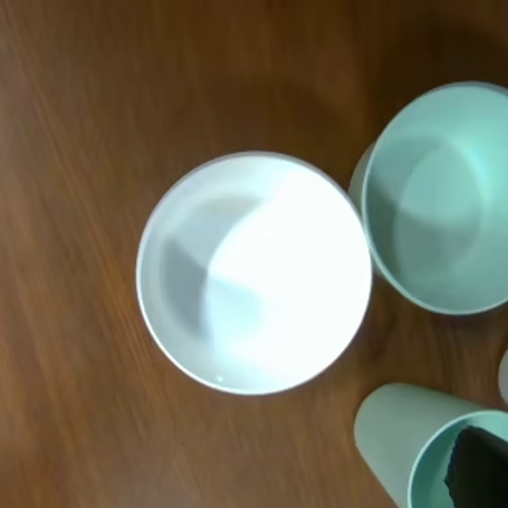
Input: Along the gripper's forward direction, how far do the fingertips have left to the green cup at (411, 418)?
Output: About 0.127 m.
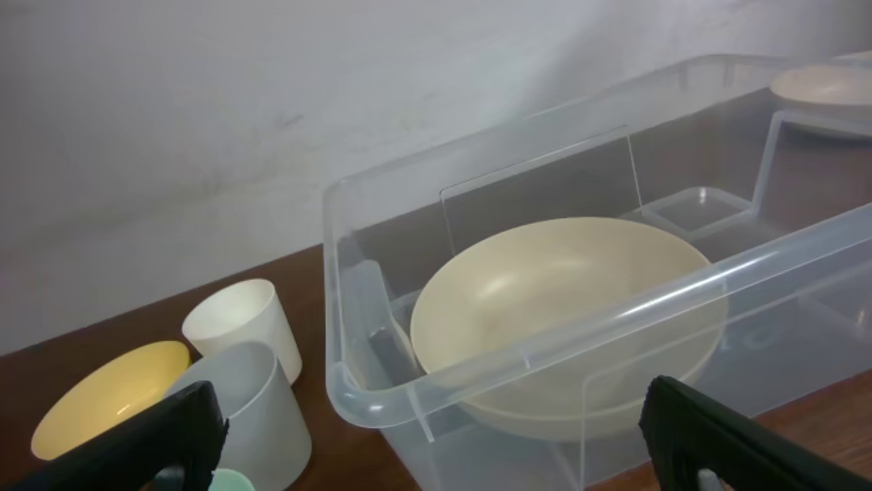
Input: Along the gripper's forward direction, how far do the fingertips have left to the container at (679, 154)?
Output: About 0.370 m.
